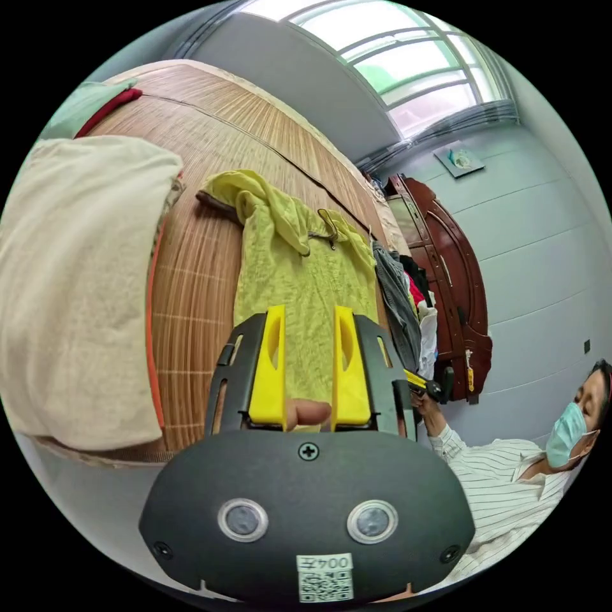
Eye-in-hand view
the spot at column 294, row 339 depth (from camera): 36.0cm
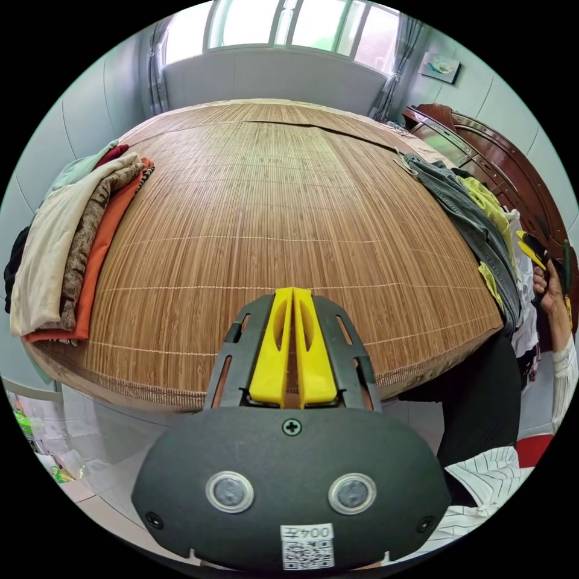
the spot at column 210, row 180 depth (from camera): 25.9cm
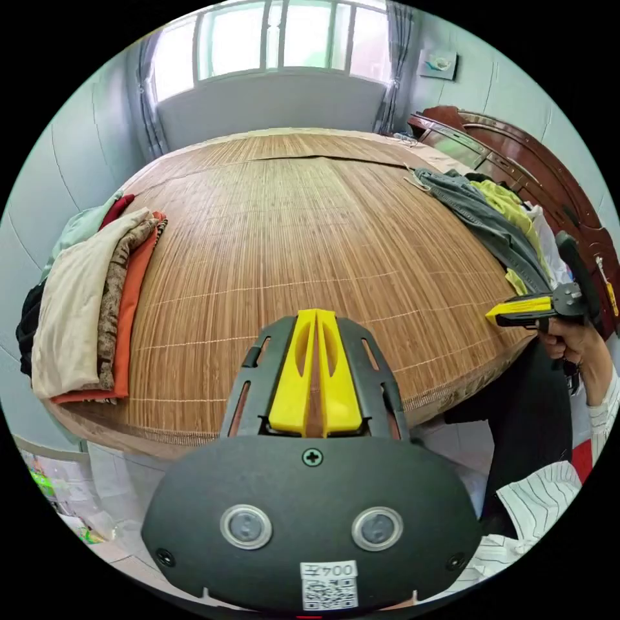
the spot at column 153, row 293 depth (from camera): 24.1cm
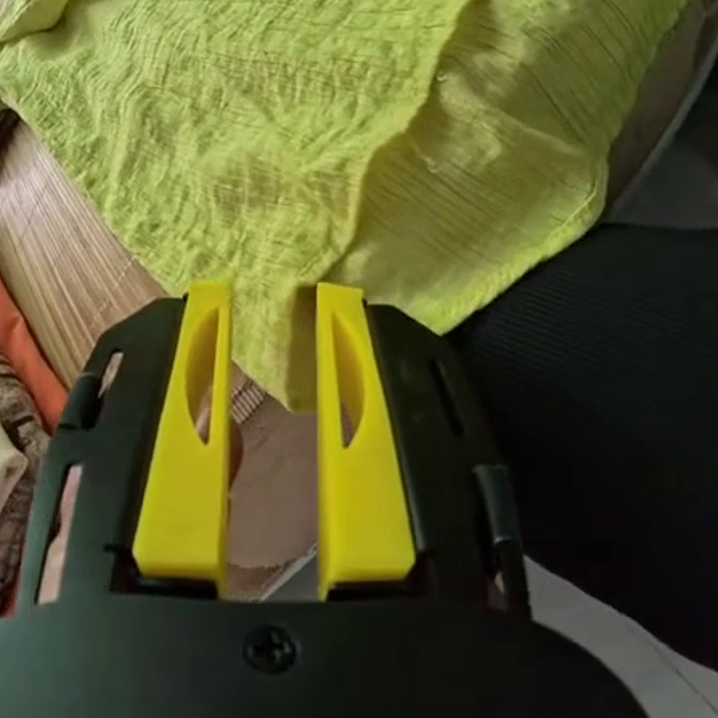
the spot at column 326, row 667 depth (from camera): 5.0cm
